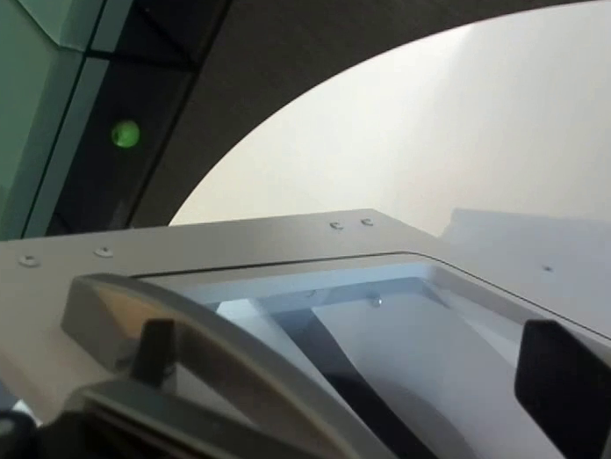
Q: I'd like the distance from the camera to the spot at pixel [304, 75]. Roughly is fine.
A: 1.5 meters
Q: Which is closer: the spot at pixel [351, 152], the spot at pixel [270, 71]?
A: The spot at pixel [351, 152]
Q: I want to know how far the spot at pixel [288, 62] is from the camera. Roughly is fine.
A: 1.5 meters
